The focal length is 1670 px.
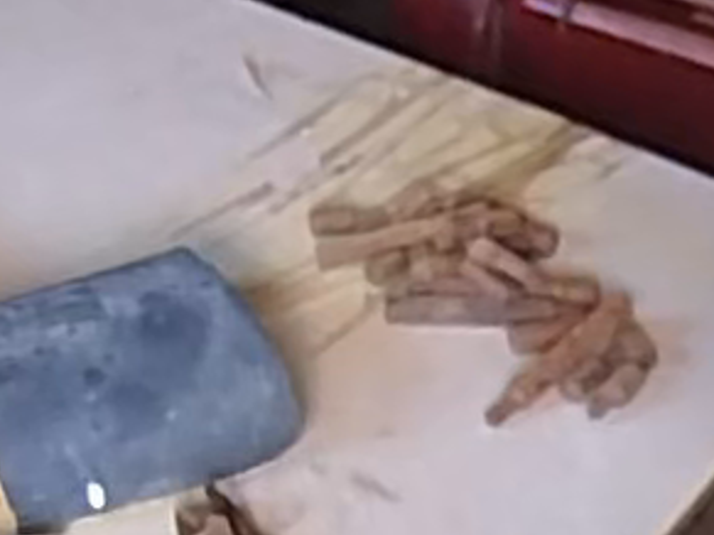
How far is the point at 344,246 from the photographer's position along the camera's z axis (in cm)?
65.9

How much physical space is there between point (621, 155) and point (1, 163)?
265mm

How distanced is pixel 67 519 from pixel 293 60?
12.49 inches

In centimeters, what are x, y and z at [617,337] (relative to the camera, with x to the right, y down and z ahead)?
(9.3, 2.5, 62.2)

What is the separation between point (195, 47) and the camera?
78.7 centimetres

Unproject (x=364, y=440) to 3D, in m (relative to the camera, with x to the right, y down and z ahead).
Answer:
(0.002, 0.059, 0.580)

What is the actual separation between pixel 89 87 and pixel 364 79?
0.416ft

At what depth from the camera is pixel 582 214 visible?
700 millimetres

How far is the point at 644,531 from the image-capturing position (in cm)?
56.1

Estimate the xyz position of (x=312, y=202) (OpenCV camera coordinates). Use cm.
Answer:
(-1.8, -2.7, 69.0)

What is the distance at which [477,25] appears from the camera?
4.036 ft

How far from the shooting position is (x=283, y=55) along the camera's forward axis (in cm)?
78.4

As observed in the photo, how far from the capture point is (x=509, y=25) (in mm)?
1217

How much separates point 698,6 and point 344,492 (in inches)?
28.09

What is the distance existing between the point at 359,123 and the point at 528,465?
0.22 meters

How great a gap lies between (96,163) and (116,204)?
3.3 cm

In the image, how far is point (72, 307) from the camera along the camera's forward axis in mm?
570

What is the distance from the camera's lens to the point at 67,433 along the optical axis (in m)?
0.53
